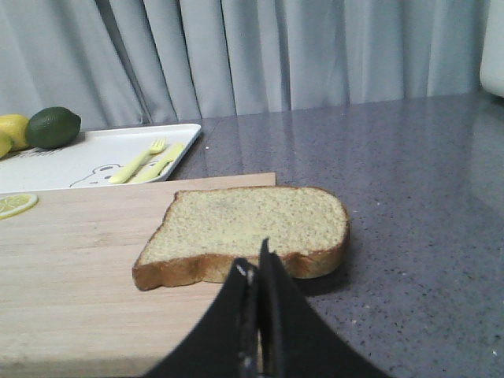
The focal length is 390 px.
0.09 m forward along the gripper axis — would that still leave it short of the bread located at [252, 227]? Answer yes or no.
Yes

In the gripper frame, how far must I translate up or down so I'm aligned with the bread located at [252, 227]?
Down: 0.057 m

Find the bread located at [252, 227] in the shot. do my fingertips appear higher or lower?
Lower

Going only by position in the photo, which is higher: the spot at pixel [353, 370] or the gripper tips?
The gripper tips

